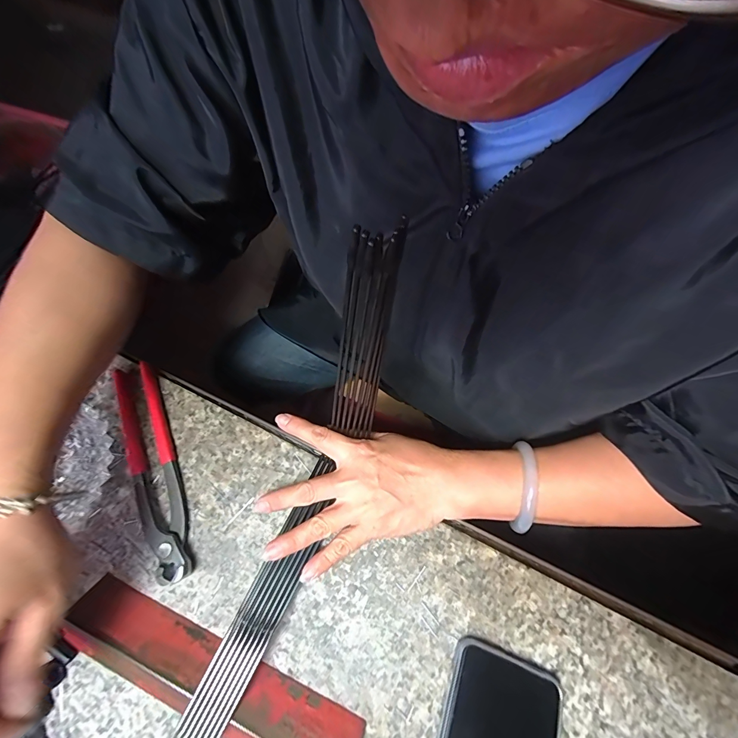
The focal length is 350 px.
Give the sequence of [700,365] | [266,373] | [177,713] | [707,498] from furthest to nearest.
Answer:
[266,373], [177,713], [707,498], [700,365]

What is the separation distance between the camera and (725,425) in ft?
0.74

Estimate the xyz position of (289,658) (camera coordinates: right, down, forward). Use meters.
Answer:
(-0.060, 0.218, 0.264)

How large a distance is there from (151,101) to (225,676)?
14.85 inches

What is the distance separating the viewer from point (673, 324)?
7.11 inches

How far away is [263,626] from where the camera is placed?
0.833ft

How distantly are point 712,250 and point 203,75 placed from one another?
28.0 cm

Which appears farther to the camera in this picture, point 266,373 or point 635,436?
point 266,373

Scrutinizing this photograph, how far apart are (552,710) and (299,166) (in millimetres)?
407

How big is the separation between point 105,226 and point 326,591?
31.8 centimetres

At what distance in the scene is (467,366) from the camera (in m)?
0.29

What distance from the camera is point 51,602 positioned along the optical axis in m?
0.20

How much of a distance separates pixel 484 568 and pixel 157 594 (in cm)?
26.3

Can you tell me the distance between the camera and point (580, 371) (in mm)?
228

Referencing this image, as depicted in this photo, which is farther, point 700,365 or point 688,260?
point 700,365

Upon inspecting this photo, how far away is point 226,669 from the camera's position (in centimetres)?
24.2

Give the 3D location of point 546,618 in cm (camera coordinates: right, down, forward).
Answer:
(13.6, 19.0, 26.7)

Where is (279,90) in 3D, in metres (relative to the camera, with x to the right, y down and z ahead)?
(-0.052, -0.160, 0.202)

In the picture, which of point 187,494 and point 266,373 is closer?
point 187,494

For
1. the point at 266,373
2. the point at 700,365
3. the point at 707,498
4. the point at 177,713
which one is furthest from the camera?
the point at 266,373

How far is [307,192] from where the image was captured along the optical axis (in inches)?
9.81

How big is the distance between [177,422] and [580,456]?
1.146ft

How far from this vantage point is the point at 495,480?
0.27 meters
